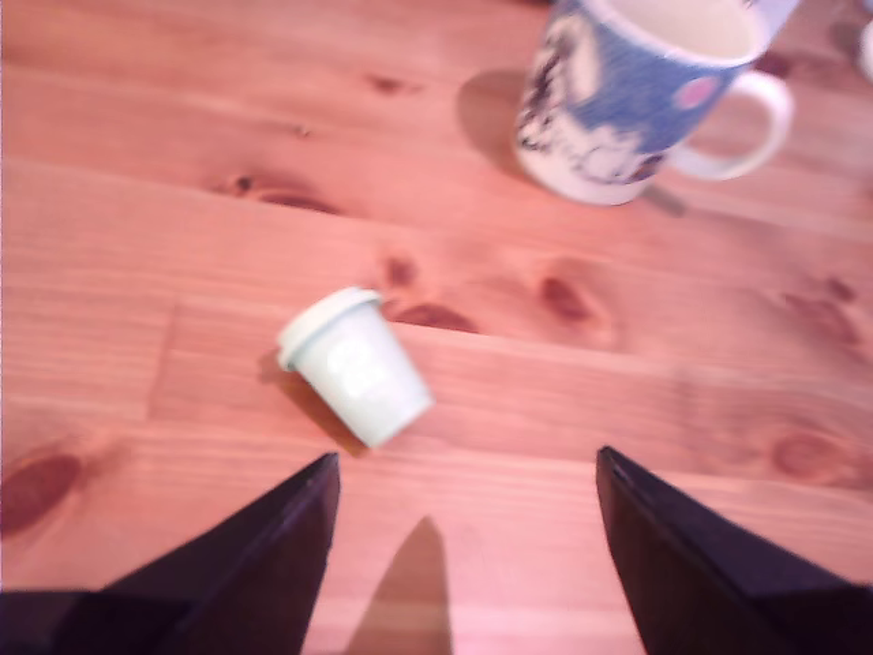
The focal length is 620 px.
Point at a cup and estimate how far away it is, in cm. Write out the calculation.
Location: (629, 74)
Edge pixels: (523, 102), (791, 102)
Size in the image = 791 - 523 = 268 px
Actual size: about 10.7 cm
Distance = focal length * actual size / size in the image = 620 * 10.7 / 268 = 24.8 cm
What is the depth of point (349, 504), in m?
0.183
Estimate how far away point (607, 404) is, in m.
0.226
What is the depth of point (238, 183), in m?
0.239
